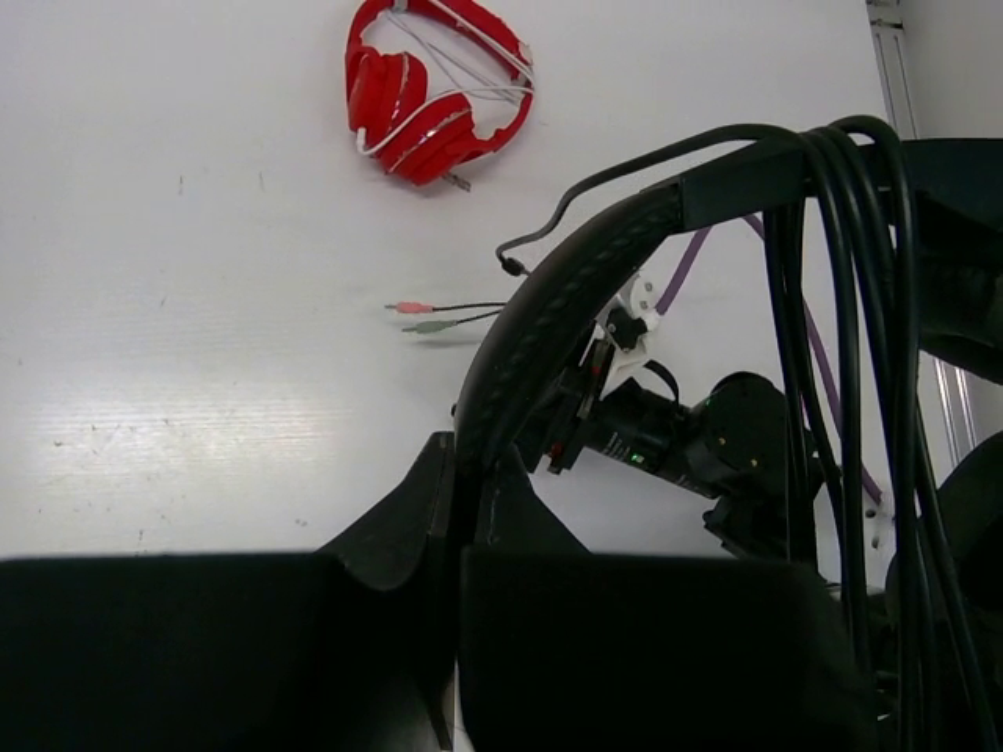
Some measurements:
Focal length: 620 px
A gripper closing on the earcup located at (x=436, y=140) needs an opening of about 4.8 centimeters.
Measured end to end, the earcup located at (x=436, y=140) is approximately 8.4 centimeters.
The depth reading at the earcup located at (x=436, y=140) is 50.9 centimeters.
